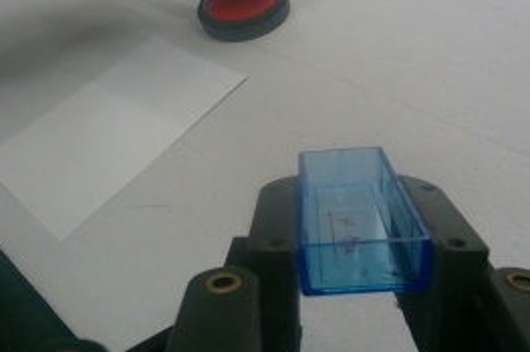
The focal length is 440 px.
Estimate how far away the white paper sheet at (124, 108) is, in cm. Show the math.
Actual size: about 14.5 cm
Edge pixels: (20, 200), (188, 52)
Size in pixels = sqrt((188 - 20)^2 + (200 - 52)^2) = 224 px
Depth = focal length * actual size / size in pixels = 440 * 14.5 / 224 = 28.5 cm
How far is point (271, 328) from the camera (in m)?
0.078
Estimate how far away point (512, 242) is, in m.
0.192
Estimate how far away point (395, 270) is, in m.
0.079
